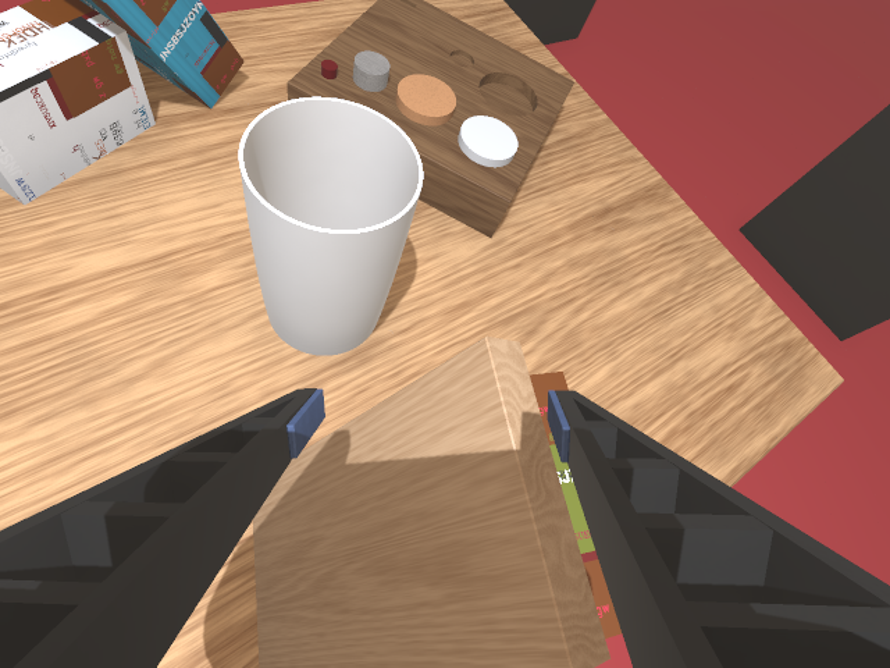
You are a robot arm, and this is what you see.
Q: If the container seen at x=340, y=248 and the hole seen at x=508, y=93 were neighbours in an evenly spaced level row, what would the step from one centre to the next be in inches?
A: 9.5
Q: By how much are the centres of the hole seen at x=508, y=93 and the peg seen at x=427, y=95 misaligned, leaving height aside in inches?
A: 3.2
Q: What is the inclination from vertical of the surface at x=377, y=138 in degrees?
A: 0
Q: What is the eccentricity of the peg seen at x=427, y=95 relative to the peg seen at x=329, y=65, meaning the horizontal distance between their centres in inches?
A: 3.0
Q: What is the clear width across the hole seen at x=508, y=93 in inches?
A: 2.1
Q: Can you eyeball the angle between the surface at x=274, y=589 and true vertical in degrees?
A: 26
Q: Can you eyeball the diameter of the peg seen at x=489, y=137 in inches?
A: 1.8
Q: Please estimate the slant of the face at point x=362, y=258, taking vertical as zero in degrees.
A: 0
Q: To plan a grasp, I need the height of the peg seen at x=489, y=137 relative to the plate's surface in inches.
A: 0.3
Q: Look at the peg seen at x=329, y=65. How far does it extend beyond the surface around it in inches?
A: 0.3
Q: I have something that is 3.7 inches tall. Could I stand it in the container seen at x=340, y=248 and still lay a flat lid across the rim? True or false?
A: true
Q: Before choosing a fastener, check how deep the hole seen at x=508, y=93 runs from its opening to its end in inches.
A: 0.4
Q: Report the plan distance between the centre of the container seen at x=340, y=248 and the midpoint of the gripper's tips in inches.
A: 5.5
